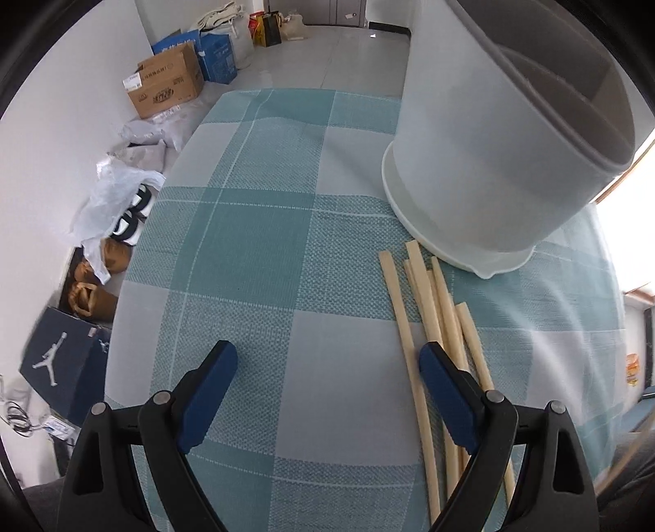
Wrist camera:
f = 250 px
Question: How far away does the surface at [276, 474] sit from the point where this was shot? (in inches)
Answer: 3.7

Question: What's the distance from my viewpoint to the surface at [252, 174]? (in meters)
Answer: 0.152

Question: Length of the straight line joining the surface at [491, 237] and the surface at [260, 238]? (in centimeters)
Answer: 11.9

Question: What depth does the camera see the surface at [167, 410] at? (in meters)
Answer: 0.060

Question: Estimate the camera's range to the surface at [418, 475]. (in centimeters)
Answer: 9.5

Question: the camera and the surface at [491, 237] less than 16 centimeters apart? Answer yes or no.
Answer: yes

